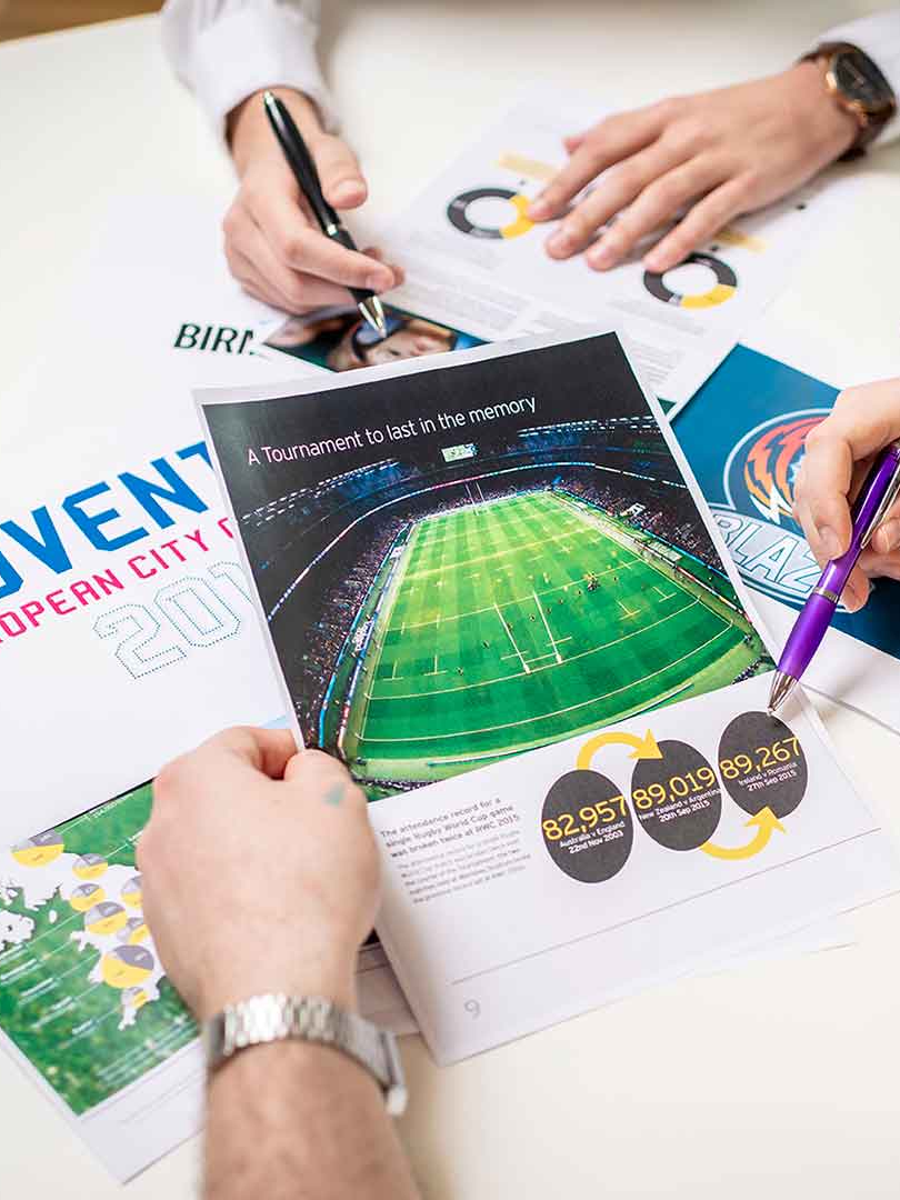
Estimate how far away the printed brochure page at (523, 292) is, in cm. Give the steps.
Opposite edges: (425, 186), (763, 314)
Real size: about 25.0 cm
Size in pixels = sqrt((763 - 425)^2 + (314 - 186)^2) = 361 px
Focal length: about 1300 px
Distance = focal length * real size / size in pixels = 1300 * 25.0 / 361 = 90.0 cm
